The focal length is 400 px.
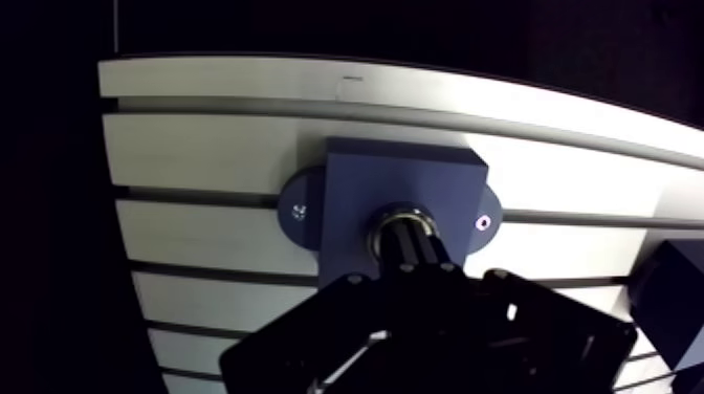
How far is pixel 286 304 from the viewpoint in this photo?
23.8 centimetres

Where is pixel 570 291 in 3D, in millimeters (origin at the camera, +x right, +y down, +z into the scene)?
(166, 65, 246)

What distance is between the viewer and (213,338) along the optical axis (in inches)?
9.92

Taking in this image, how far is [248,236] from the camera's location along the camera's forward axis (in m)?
0.216

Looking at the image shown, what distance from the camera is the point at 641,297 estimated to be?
240 mm

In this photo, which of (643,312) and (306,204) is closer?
(306,204)

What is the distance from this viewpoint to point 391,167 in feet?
0.574

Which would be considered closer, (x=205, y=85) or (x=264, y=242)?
(x=205, y=85)

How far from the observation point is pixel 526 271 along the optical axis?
234mm

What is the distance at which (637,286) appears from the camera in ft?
0.791

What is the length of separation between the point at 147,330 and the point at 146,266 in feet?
0.181

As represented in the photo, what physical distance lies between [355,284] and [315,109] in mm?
98

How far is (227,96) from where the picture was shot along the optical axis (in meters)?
0.189

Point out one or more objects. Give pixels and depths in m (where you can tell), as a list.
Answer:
- silvery ring bearing [405,222]
- blue-grey flanged housing block [403,176]: 0.177 m

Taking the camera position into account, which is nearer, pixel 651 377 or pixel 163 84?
pixel 163 84

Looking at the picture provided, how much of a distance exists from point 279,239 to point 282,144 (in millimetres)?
54

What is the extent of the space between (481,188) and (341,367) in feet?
0.351

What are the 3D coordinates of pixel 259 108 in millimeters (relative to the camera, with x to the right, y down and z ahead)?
(-38, -45, 192)
